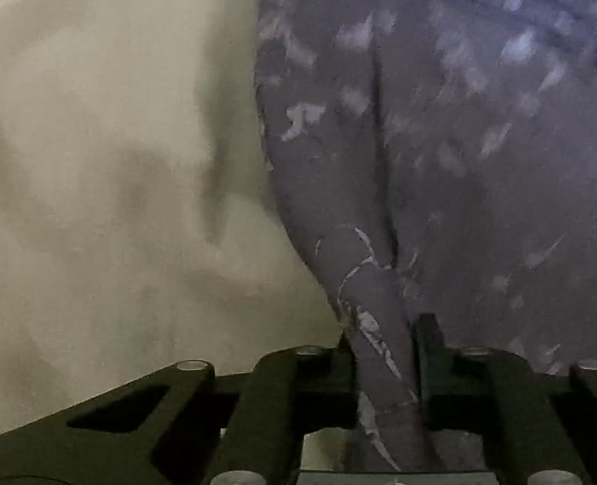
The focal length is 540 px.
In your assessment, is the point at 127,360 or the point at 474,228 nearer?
the point at 127,360

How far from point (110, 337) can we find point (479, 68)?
0.24 m

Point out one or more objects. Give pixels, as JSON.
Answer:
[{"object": "cream bedsheet", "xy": [4, 81]}]

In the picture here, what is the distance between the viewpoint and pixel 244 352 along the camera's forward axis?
0.18 metres

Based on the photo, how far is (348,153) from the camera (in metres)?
0.22

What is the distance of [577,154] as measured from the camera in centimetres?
27.2

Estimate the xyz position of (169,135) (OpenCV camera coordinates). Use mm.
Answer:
(-51, -41, 204)

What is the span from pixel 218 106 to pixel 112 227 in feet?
0.24

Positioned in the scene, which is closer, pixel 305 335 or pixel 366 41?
pixel 305 335

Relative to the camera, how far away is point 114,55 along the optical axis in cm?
21.6

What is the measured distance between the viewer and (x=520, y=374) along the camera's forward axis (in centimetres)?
8.9

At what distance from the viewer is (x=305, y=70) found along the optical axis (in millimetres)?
238

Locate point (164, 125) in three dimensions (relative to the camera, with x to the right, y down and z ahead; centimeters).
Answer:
(-5.4, -4.5, 20.5)

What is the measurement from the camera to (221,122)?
218 millimetres

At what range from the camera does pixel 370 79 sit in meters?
0.25

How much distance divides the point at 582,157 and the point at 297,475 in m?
0.27

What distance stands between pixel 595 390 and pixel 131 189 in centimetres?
16.3

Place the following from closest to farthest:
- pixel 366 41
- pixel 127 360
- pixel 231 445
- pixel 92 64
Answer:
1. pixel 231 445
2. pixel 127 360
3. pixel 92 64
4. pixel 366 41
